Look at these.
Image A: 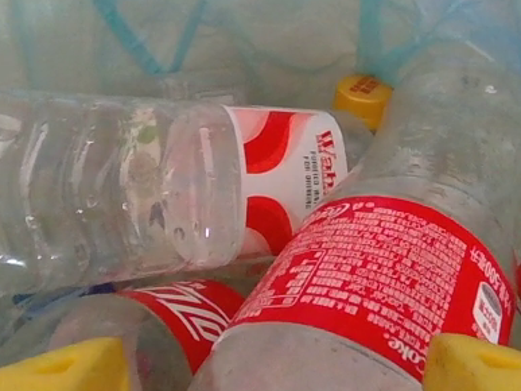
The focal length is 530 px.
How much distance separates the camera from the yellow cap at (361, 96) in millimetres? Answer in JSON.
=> {"value_mm": 267}
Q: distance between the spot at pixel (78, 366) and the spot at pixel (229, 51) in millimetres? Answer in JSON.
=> {"value_mm": 222}
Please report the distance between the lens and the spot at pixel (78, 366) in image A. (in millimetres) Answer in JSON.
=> {"value_mm": 80}
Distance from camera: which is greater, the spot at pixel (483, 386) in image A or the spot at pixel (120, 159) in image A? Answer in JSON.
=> {"value": "spot at pixel (120, 159) in image A"}
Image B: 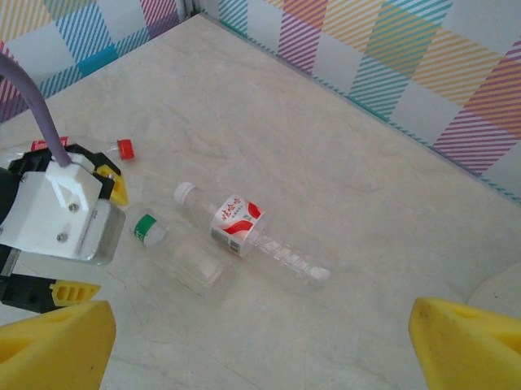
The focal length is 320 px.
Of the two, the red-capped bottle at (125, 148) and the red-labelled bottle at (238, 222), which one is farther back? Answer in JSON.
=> {"value": "red-capped bottle"}
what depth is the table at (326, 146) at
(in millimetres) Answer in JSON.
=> {"value_mm": 527}
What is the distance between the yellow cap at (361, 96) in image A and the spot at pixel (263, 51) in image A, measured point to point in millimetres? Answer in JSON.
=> {"value_mm": 57}
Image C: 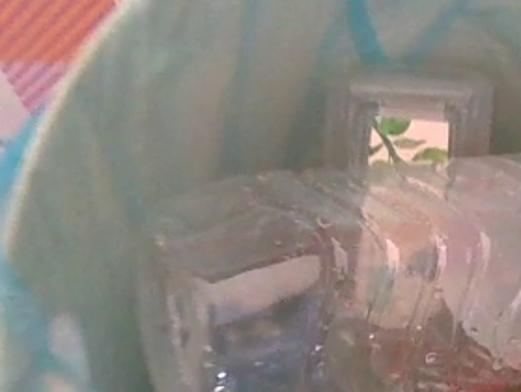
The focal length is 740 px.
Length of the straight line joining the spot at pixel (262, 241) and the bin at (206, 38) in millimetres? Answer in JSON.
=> {"value_mm": 77}
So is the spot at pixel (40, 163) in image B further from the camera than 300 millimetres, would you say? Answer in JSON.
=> {"value": false}
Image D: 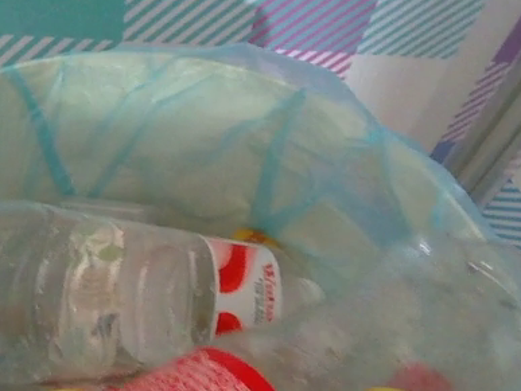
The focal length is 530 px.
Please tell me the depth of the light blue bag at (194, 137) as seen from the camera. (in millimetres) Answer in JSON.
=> {"value_mm": 294}
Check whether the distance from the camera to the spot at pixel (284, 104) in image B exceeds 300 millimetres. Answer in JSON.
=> {"value": true}
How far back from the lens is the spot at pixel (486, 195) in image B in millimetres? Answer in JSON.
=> {"value_mm": 489}
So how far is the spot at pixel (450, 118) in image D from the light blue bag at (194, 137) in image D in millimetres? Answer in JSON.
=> {"value_mm": 296}
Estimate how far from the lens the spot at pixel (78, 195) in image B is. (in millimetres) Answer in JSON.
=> {"value_mm": 199}
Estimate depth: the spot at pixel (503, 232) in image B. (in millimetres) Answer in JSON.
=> {"value_mm": 458}
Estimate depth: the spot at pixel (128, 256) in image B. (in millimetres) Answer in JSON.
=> {"value_mm": 423}
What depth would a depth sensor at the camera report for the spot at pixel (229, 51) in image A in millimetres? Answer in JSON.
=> {"value_mm": 277}
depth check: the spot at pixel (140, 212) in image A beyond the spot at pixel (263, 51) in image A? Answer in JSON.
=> {"value": false}
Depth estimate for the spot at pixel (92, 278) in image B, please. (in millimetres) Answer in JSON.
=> {"value_mm": 407}
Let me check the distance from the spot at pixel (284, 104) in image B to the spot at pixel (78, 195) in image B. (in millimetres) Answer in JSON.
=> {"value_mm": 438}
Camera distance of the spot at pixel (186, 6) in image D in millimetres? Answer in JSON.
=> {"value_mm": 347}
